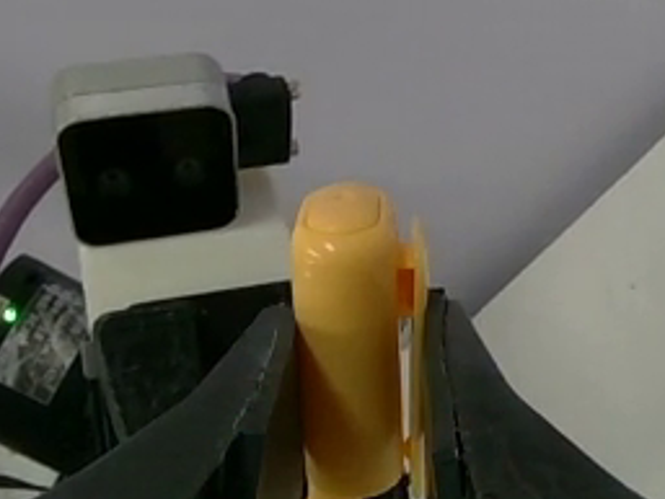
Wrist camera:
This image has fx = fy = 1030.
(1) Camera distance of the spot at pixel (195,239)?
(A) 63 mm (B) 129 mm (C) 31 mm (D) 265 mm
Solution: D
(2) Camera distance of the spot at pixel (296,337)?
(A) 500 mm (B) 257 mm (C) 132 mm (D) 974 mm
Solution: C
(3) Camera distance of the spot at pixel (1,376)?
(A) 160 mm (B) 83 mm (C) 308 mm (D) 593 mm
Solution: C
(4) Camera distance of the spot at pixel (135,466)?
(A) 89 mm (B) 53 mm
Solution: A
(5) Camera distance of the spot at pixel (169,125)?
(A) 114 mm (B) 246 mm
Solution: B
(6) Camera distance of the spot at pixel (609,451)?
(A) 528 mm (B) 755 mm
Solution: A
